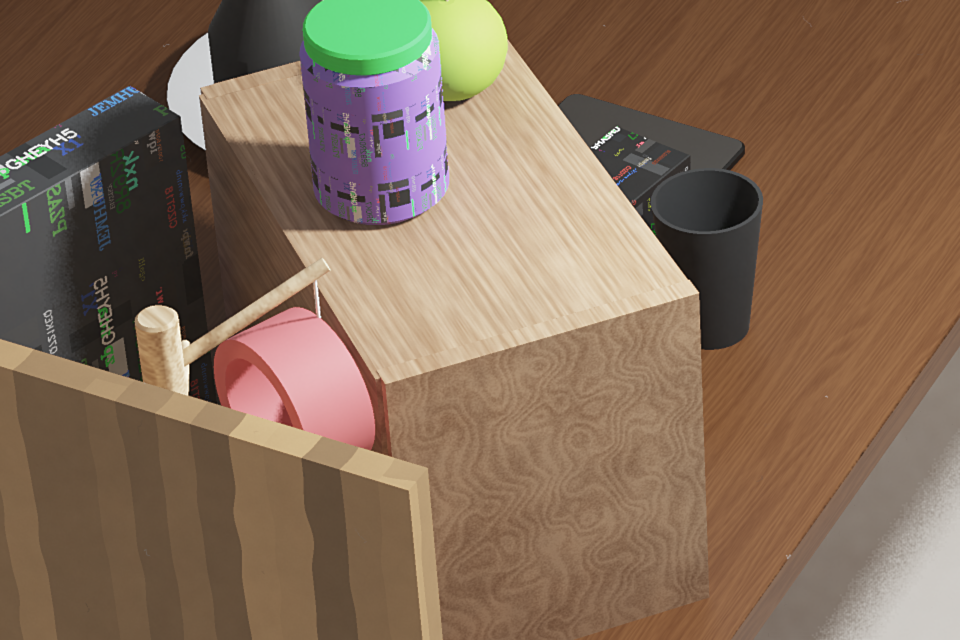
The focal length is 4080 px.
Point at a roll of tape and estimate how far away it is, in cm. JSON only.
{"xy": [296, 378], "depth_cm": 241.1}
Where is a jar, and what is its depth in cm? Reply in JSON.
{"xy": [374, 109], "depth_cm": 251.1}
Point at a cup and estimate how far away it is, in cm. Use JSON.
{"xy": [713, 245], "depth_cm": 278.4}
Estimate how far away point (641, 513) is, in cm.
258.1
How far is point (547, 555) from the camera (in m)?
2.571
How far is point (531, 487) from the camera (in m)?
2.533
